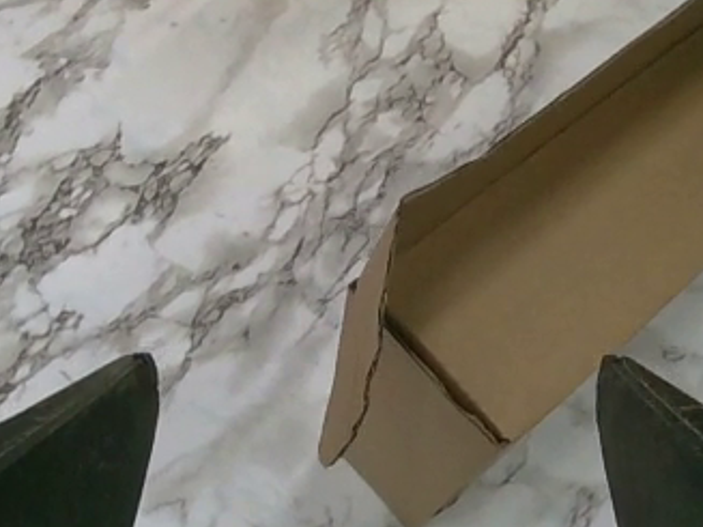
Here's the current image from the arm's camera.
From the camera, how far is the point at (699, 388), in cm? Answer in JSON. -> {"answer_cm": 41.7}
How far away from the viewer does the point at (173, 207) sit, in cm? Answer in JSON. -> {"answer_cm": 44.3}
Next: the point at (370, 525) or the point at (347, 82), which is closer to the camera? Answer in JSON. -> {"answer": "point at (370, 525)"}
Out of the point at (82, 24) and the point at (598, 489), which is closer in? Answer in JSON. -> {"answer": "point at (598, 489)"}
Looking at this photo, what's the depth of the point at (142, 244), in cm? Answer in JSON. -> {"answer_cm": 43.3}
